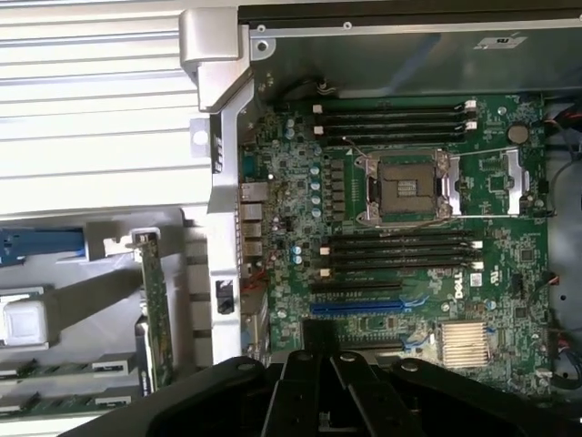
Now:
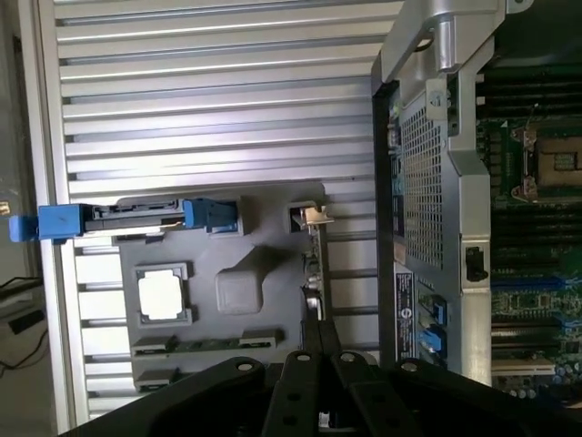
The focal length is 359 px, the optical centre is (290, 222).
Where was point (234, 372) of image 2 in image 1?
on the gripper
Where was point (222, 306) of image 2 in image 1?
[9, 336]
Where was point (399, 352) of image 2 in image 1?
hidden
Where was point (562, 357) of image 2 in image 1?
hidden
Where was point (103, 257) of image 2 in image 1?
out of view
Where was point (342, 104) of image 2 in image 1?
hidden
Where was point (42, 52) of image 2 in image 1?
out of view
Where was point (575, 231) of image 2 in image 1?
[418, 255]
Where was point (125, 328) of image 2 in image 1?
out of view
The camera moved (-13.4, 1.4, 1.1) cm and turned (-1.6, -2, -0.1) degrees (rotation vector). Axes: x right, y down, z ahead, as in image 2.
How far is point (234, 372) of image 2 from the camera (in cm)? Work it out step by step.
Match in image 1: it moves with the camera, so can't triangulate
Estimated depth ≈ 9.8 cm
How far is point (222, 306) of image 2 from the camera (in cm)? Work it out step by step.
Match in image 1: (9, 336)
Lens distortion: small
With the camera's turn undone = (9, 336) rotated by (1.6, 2, 0.1) degrees = (31, 322)
Disparity in x = 31 - 222 = -191 px
Pixels from centre = 31 - 290 = -259 px
Depth = (focal length · move right - pixels from centre · move ahead) / disparity = (359 · (-13.4) - (-259) · 1.1) / (-191) = (-4810.6 - (-284.9)) / (-191) = -4525.7 / (-191) = 23.7 cm
